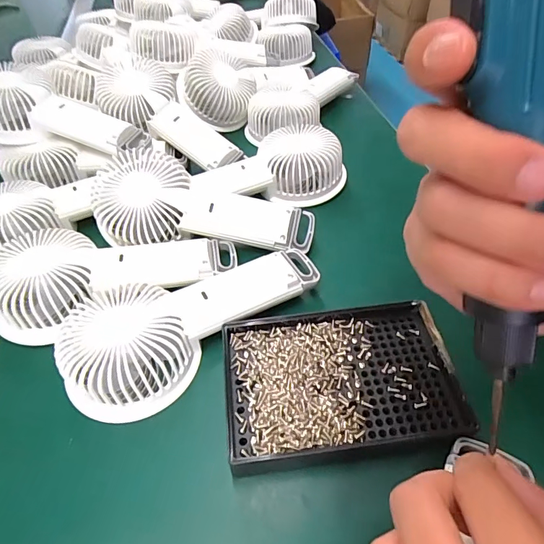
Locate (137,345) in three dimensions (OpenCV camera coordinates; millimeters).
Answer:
(-83, 45, 240)

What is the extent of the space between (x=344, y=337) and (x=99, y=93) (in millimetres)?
342

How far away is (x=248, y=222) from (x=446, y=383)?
18.4cm

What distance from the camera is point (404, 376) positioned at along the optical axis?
0.792ft

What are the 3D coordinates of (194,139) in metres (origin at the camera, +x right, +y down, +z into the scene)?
(-0.078, -0.133, 0.391)

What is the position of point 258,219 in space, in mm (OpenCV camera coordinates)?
(-11, -43, 320)

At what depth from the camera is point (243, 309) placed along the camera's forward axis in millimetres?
266

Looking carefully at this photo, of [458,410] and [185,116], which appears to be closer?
[458,410]

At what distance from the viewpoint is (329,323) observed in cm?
26.7

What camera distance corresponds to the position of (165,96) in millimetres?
395

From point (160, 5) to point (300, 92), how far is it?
0.251m

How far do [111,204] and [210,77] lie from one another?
20.5 cm

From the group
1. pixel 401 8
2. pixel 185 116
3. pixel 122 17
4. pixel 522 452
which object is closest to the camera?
pixel 522 452

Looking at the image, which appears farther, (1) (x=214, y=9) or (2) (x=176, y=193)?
(1) (x=214, y=9)

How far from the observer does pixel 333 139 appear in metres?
0.371

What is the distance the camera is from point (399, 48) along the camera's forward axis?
83.76 inches

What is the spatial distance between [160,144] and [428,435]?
0.358 meters

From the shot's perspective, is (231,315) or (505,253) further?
(231,315)

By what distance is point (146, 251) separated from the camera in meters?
0.303

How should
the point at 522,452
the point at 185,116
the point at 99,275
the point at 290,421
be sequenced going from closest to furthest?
the point at 290,421 → the point at 522,452 → the point at 99,275 → the point at 185,116

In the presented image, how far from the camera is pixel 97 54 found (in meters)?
0.494

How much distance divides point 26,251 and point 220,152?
0.197 metres

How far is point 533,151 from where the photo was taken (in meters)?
0.116
